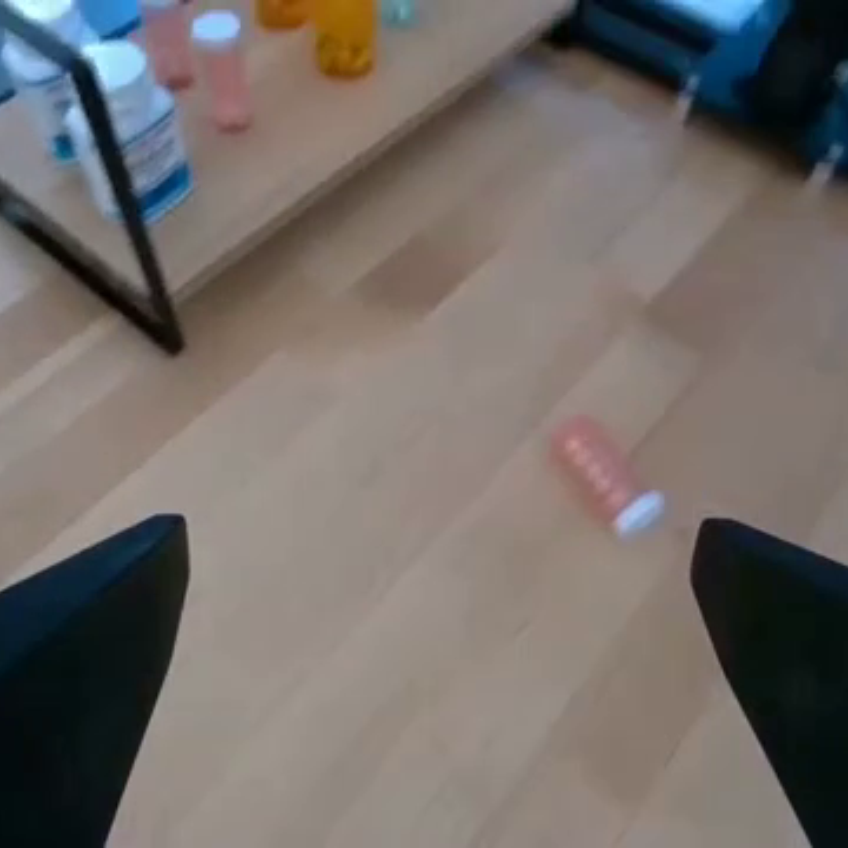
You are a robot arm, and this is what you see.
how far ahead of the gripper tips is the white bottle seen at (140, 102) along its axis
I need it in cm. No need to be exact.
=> 31cm
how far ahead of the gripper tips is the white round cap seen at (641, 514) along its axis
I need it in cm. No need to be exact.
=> 25cm
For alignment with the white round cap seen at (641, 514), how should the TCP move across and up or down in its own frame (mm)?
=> 125mm to the right, then 113mm down
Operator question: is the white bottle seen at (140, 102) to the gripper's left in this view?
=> yep
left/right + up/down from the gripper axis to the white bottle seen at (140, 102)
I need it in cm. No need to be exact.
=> 12cm to the left, then 8cm up
